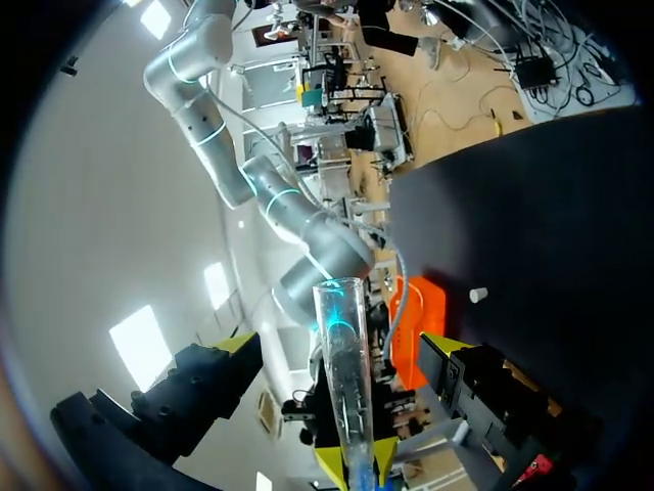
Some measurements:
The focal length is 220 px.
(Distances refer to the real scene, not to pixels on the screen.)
Euclidean the spot at pixel (x=251, y=410)–the spot at pixel (x=241, y=152):
5.46 metres
depth excess of the spot at pixel (x=317, y=142) over the spot at pixel (x=502, y=259):
3.84 metres
farther item, the spot at pixel (x=238, y=323) vs the spot at pixel (x=201, y=285):
the spot at pixel (x=238, y=323)
range to the spot at pixel (x=251, y=410):
2.77 metres
estimated 3D distance, the spot at pixel (x=183, y=341) to the spot at pixel (x=502, y=259):
2.62 metres
the spot at pixel (x=183, y=341) depth value:
1.79 metres
the spot at pixel (x=241, y=152) z distance from camera:
4.48 metres
